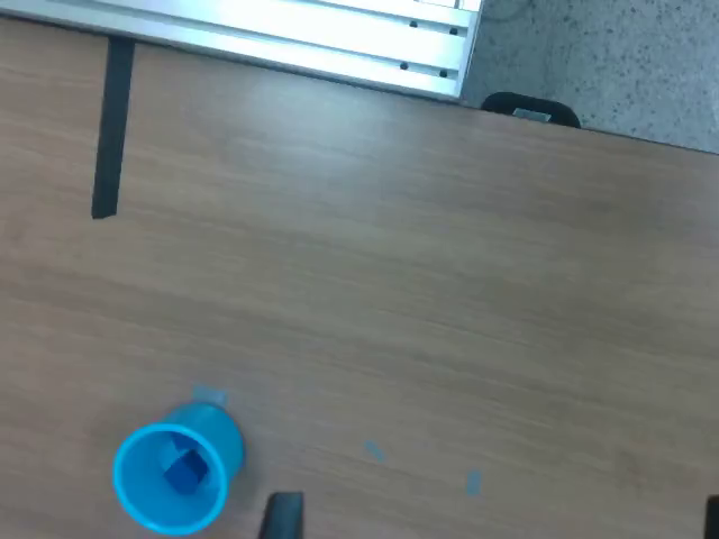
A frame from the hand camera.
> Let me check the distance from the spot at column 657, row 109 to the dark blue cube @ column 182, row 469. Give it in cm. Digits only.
111.0
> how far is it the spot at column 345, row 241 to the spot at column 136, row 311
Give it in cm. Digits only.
20.6
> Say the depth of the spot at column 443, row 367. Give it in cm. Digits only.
60.3
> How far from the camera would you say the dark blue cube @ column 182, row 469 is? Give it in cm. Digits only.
61.9
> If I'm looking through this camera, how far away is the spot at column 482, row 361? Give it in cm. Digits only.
59.8
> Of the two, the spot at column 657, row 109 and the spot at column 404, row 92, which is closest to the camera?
spot at column 404, row 92
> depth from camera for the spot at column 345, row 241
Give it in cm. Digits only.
59.5
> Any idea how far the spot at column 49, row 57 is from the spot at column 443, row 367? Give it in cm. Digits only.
43.6
